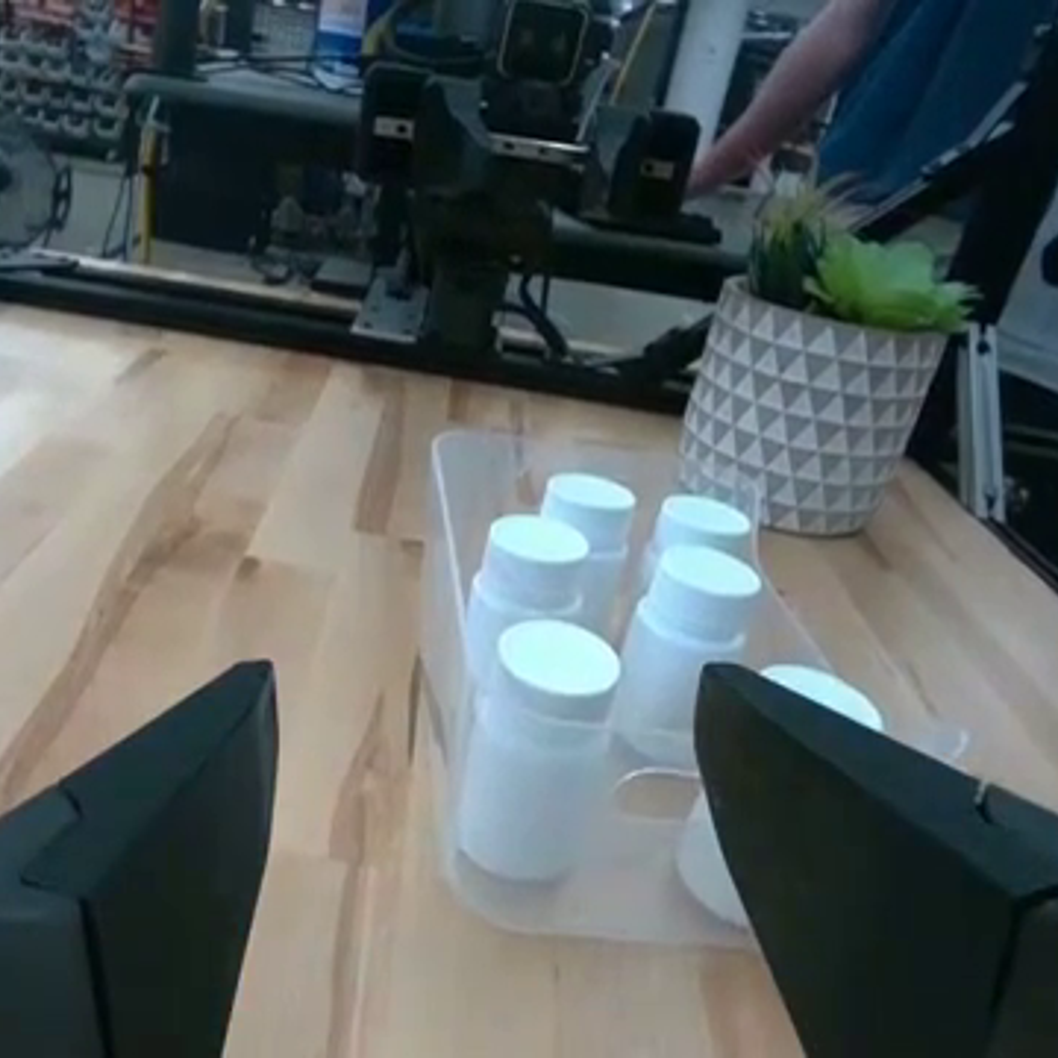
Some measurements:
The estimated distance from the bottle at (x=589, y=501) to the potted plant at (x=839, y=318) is three hundred thirty-eight millimetres.
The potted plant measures one hundred forty-five millimetres across.
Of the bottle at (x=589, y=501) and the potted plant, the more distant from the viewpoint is the potted plant.
